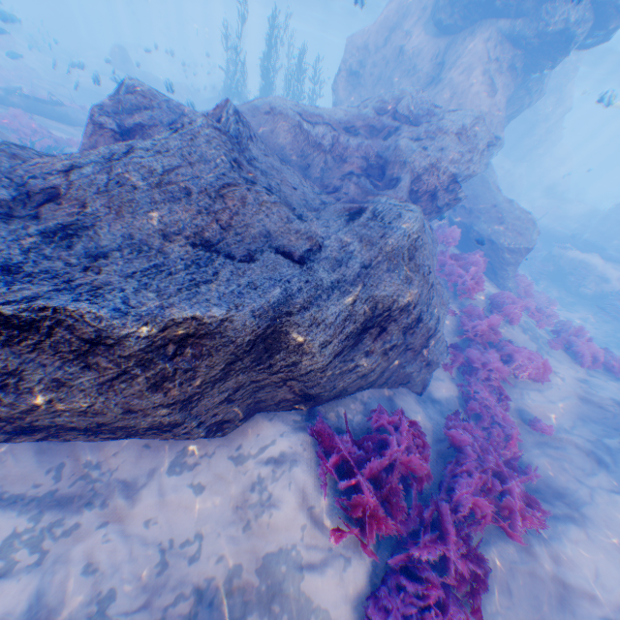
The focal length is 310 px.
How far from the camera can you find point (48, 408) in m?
3.12

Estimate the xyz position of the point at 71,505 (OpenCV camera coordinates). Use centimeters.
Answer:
(-306, 250, 397)

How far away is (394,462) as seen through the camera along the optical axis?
4848 millimetres

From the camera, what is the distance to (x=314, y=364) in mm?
4094

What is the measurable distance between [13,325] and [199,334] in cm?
146

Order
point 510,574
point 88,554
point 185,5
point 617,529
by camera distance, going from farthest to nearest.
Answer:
1. point 185,5
2. point 617,529
3. point 510,574
4. point 88,554

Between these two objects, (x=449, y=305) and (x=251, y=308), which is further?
(x=449, y=305)

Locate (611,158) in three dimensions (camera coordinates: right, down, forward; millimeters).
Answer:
(49372, -24805, 50719)

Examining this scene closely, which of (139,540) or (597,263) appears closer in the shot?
(139,540)

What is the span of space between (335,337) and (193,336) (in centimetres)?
182

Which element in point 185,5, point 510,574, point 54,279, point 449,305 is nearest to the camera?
point 54,279

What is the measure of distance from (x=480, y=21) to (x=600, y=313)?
1543 centimetres

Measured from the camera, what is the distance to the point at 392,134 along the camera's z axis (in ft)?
31.1

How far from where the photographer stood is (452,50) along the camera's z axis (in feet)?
46.3

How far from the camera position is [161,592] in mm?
3553

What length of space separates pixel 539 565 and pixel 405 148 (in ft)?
31.3

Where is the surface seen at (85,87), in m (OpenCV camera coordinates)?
(-19.37, -19.21, 26.78)

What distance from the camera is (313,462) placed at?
4.48 metres

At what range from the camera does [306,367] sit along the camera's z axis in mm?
4105

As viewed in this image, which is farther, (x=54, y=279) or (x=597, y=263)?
(x=597, y=263)

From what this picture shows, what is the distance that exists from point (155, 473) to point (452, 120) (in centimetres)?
1110

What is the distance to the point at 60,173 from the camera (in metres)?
3.82

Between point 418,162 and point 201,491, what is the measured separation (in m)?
9.01
